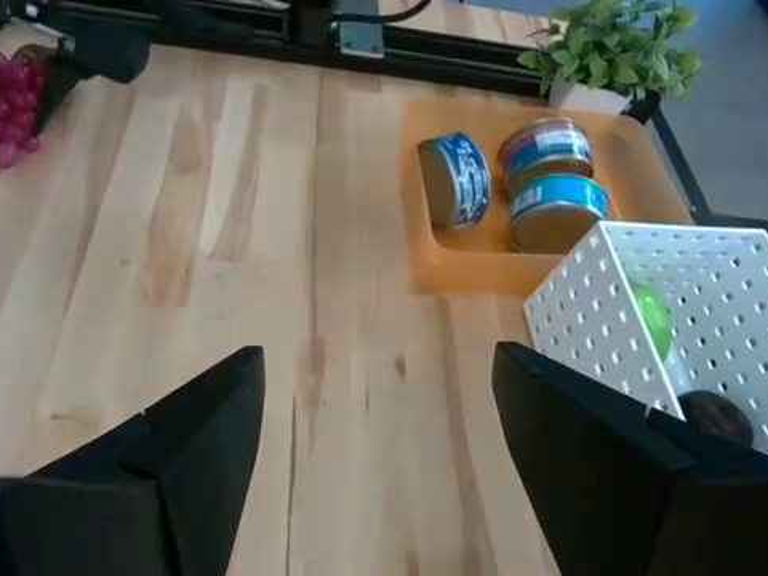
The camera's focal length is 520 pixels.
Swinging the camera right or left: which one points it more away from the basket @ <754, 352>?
left
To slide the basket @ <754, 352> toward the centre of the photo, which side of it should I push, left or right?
right
